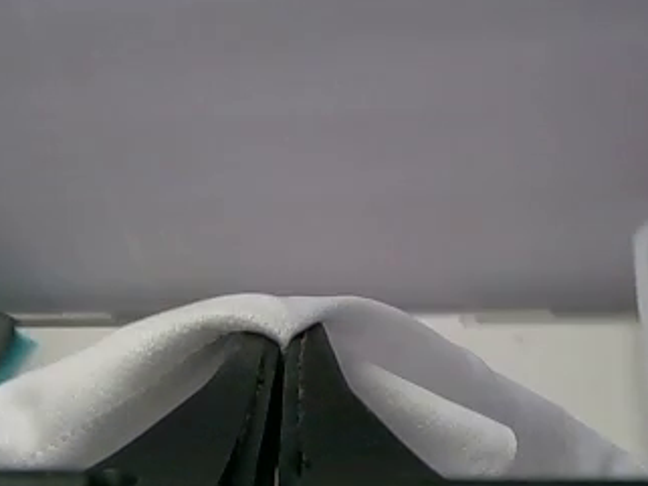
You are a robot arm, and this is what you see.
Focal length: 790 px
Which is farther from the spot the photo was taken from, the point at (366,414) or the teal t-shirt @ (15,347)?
the teal t-shirt @ (15,347)

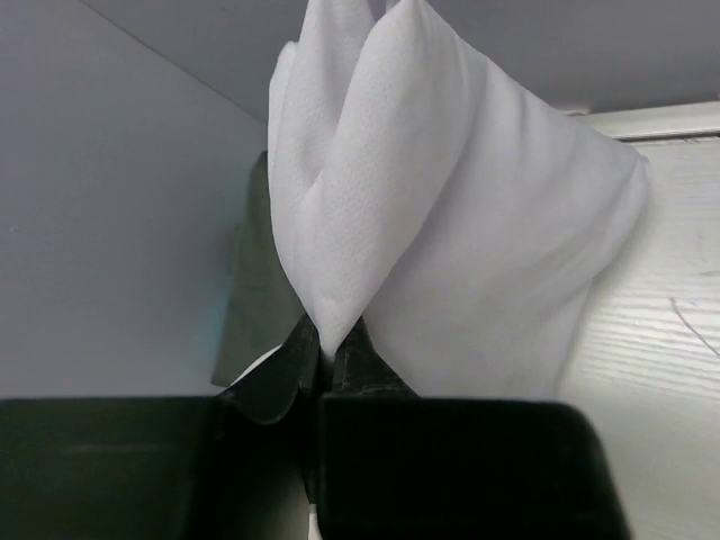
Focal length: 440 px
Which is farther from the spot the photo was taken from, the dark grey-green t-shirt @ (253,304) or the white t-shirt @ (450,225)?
the dark grey-green t-shirt

